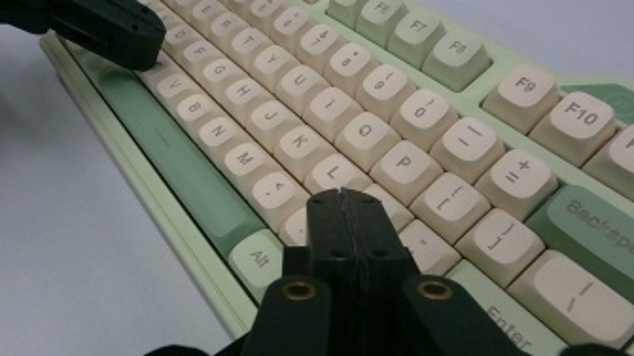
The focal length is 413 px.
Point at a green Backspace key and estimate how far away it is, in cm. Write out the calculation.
Position in the image: (608, 233)
Edge pixels: (592, 271), (631, 218)
Size in the image = √((631 - 592)² + (271 - 218)²) = 66 px
Real size ≈ 1.8 cm
Distance from the camera = focal length × real size / size in the image = 413 × 1.8 / 66 = 11.3 cm
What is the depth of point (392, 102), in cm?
14.8
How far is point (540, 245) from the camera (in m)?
0.114
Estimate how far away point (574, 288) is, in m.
0.106
